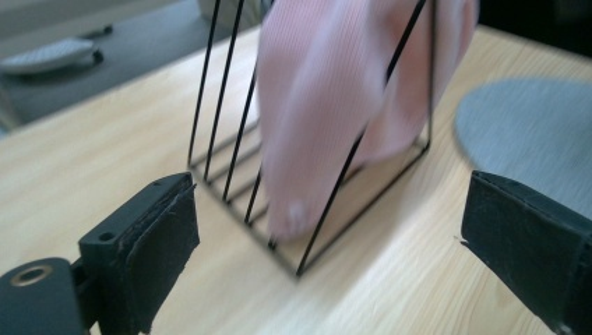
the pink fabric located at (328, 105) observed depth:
14 centimeters.
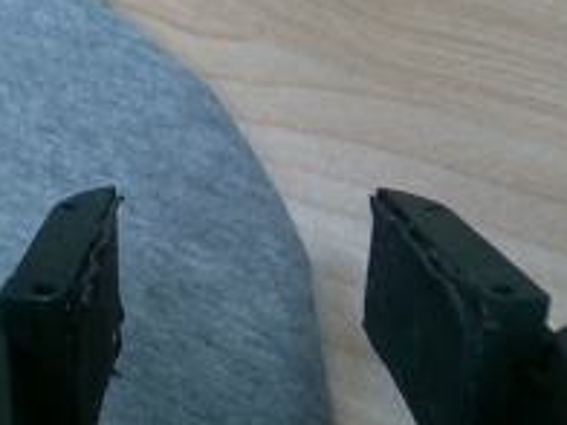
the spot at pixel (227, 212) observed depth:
12 centimeters.
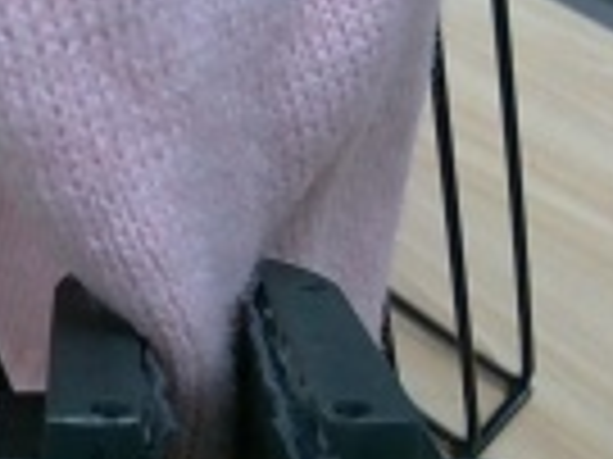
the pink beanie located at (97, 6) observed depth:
8 centimeters.
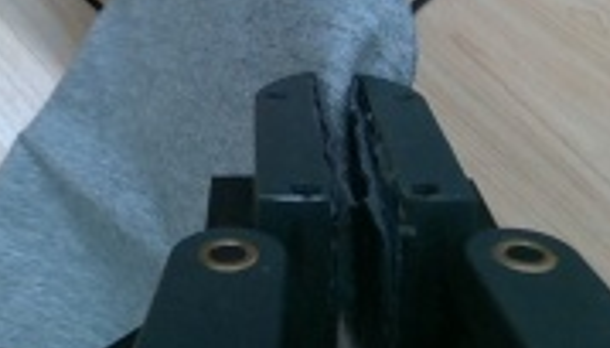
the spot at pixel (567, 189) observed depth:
31 centimeters.
